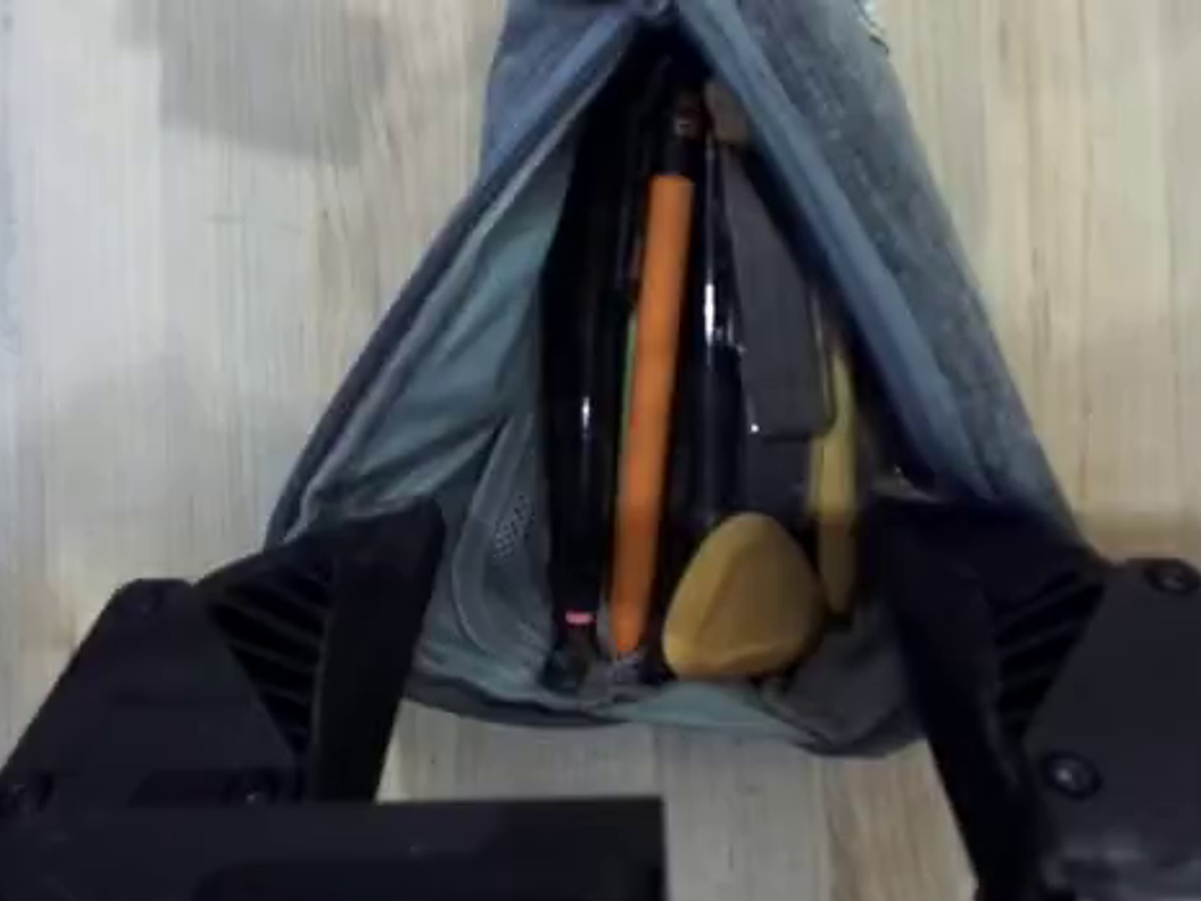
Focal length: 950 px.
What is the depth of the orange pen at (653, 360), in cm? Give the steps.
Real size ≈ 13.0 cm
Edges: (621, 652), (684, 92)
Apparent size = sqrt((684 - 621)^2 + (652 - 92)^2) = 564 px
Distance = focal length * real size / apparent size = 950 * 13.0 / 564 = 21.9 cm
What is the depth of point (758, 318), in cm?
21.0
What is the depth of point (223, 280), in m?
0.267
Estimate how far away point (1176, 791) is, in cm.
10.4
